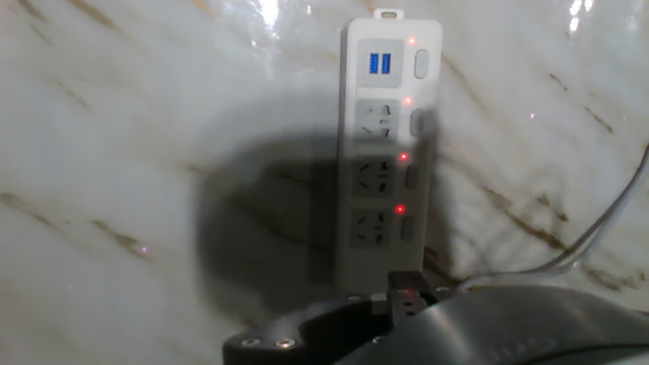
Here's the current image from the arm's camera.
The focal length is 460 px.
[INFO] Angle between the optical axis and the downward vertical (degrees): 14 degrees
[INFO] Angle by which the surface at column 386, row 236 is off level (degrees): 1 degree
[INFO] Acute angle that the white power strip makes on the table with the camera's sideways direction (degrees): 88 degrees
